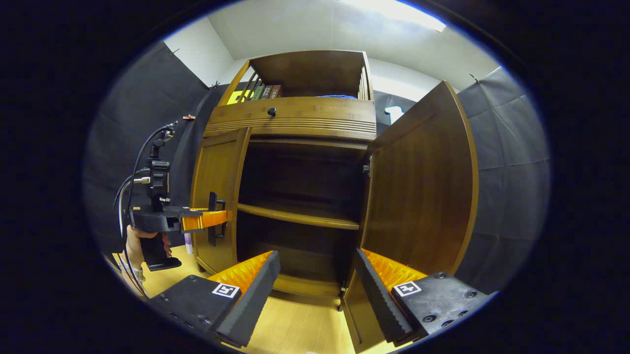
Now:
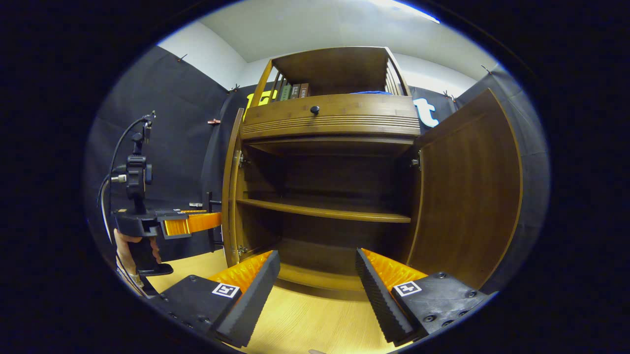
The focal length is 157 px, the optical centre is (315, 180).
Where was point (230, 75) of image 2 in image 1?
[214, 72]
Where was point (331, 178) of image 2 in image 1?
[291, 180]
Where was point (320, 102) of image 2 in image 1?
[279, 104]
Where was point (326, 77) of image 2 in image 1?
[300, 80]
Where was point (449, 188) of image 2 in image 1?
[392, 195]
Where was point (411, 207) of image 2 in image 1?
[360, 214]
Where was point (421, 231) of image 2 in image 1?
[366, 239]
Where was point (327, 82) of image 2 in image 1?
[300, 85]
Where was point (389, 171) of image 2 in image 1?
[350, 176]
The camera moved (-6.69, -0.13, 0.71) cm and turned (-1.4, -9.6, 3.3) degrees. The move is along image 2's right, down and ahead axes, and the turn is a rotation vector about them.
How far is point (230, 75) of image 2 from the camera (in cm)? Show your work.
Match in image 1: (214, 72)
Lens distortion: too large to triangulate
Depth ≈ 123.5 cm
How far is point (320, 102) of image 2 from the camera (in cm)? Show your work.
Match in image 1: (279, 104)
Lens distortion: too large to triangulate
Depth ≈ 41.5 cm
